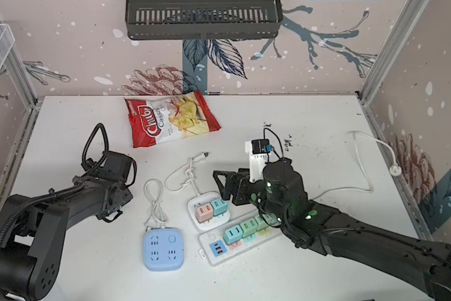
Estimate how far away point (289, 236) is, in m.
0.64
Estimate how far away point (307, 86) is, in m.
1.26
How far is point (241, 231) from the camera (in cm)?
84.4
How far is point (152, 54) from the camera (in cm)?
115.2
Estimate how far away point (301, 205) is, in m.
0.66
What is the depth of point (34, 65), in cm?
117.7
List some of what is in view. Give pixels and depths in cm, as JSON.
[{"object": "pink charger plug", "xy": [204, 214], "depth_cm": 87.5}, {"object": "green charger plug", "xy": [247, 228], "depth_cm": 84.9}, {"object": "white power strip cable", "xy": [395, 170], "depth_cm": 101.8}, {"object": "white socket cable with plug", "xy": [203, 155], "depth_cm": 104.6}, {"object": "white square power socket", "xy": [215, 223], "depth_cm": 90.3}, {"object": "red chips bag", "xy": [152, 120], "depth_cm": 109.8}]
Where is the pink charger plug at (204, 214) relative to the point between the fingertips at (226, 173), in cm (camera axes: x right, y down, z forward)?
-5.2, 10.6, 2.9
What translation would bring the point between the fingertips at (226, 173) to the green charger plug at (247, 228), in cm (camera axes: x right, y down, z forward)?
5.2, 13.4, 0.3
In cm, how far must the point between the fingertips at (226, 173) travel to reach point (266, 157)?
13.7
